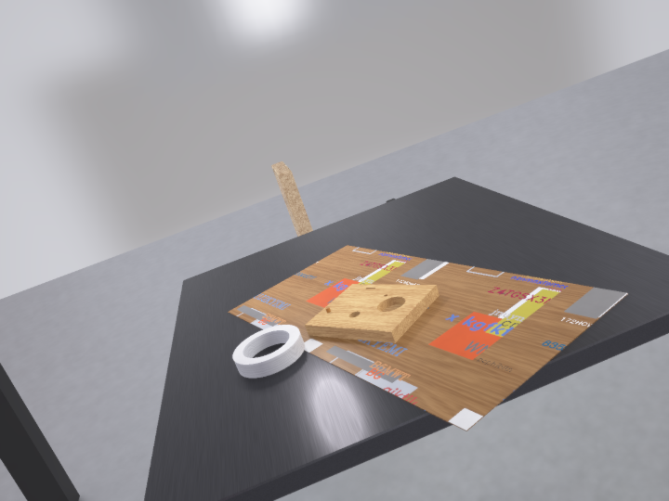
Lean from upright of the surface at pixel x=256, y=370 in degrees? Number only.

0

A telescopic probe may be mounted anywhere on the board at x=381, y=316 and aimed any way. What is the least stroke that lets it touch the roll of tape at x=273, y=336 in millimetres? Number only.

14

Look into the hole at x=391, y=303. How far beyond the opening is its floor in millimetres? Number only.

14

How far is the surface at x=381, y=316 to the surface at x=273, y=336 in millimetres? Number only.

184

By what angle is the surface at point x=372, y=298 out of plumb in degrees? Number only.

90

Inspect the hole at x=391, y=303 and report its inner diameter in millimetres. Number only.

45

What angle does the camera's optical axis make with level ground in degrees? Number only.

18

